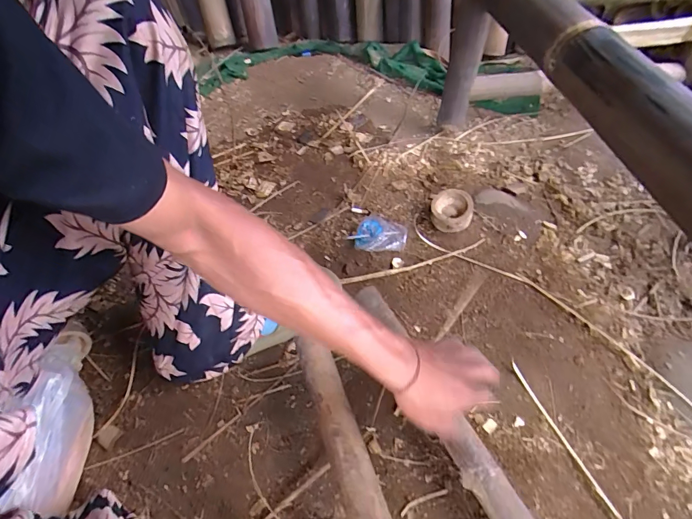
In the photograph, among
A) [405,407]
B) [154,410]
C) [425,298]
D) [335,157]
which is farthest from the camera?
[335,157]

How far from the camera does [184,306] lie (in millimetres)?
475

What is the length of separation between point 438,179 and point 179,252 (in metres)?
0.620

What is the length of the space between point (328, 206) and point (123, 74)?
493mm

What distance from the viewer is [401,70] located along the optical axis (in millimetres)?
1068

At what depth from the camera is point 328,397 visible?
1.543 feet

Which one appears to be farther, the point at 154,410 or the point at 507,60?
the point at 507,60

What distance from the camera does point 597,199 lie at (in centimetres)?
76.8

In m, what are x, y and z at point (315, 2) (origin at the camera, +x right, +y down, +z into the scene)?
(-0.089, -0.744, 1.121)

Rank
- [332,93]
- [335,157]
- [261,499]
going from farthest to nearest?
[332,93] → [335,157] → [261,499]

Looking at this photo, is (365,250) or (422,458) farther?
(365,250)

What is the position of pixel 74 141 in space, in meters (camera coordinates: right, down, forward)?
(-0.155, -0.067, 0.221)

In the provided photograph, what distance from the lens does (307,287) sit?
13.64 inches

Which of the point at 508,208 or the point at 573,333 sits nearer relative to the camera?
the point at 573,333

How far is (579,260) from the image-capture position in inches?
27.01

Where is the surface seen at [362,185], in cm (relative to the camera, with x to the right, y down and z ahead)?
(3.5, -15.7, 81.9)

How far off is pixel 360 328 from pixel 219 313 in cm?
23.0

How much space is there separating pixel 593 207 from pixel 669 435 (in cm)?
42.1

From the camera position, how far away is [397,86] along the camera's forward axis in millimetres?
1054

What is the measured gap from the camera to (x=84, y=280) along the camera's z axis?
1.249 ft

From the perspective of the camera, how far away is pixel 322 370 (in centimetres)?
49.7

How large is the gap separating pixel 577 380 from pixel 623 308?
0.163 meters

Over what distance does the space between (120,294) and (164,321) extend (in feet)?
0.849
